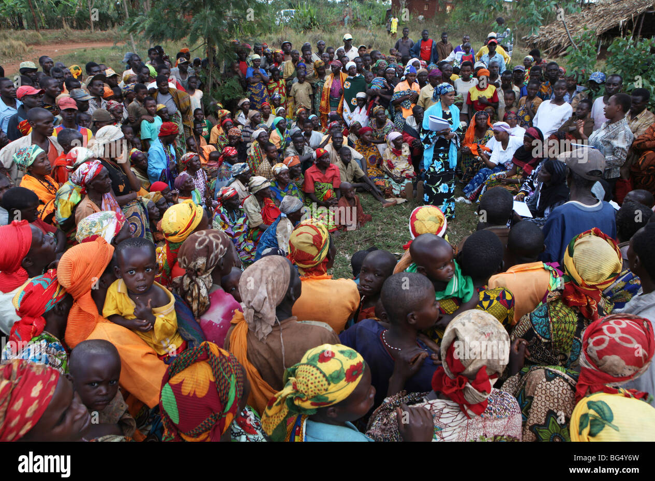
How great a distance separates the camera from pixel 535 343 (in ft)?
8.00

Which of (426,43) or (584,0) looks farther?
(584,0)

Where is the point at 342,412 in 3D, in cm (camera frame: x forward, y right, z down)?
(189, 7, 78)

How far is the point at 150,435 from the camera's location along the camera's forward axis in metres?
2.37

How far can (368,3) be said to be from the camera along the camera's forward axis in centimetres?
2464

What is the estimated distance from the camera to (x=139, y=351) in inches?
95.4

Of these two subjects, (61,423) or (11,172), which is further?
(11,172)

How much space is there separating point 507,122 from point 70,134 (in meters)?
7.21

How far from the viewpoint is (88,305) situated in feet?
8.15

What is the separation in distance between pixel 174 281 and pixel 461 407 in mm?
2077

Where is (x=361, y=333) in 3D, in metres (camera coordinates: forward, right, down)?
(2.58, 0.21, 0.57)

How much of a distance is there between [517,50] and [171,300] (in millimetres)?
19710

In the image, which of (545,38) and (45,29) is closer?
(545,38)

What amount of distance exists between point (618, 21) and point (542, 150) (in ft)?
36.3

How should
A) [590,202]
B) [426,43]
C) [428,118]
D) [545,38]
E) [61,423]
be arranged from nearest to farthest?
[61,423]
[590,202]
[428,118]
[426,43]
[545,38]

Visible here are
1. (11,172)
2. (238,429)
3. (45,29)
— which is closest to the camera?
(238,429)

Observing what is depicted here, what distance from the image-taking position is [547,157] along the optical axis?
252 inches

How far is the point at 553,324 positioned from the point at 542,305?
132 millimetres

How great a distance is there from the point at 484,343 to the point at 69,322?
2237mm

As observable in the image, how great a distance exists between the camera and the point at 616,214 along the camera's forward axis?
4.02 metres

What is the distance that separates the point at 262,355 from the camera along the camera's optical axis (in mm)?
2333

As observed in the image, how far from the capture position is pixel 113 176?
4624 millimetres

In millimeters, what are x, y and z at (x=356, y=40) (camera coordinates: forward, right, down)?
(18284, 1252, -8740)
